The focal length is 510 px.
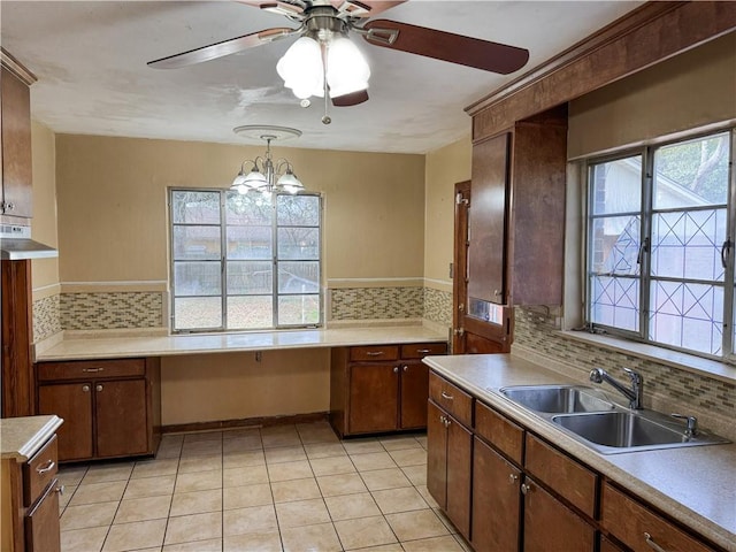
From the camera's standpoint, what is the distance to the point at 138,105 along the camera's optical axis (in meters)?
3.15

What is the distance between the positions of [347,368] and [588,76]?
270 cm

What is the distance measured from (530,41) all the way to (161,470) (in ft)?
11.6

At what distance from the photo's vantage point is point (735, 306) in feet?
6.45

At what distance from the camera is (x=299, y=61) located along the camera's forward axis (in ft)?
4.73

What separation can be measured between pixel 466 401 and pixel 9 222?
2.42 meters

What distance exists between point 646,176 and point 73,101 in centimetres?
324

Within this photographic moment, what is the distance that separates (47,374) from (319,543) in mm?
2216

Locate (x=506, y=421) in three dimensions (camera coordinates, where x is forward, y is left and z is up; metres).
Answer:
(2.22, -0.61, -0.64)

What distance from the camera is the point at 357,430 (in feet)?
13.6

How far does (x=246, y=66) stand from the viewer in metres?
2.45

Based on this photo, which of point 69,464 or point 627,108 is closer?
point 627,108

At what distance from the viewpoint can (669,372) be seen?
2.10m

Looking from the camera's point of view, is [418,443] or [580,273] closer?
[580,273]

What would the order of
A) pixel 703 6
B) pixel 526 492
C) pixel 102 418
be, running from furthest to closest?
pixel 102 418
pixel 526 492
pixel 703 6

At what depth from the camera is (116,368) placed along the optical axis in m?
3.62

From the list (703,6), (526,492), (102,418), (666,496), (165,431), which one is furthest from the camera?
(165,431)

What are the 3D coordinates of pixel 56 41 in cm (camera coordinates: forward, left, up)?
(218, 133, 100)

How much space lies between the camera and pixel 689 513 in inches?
52.6

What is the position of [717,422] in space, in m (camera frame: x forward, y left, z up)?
(1.87, -1.28, -0.54)

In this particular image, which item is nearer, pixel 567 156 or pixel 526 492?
pixel 526 492

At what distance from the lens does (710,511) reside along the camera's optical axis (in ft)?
4.37

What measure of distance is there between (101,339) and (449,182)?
310cm
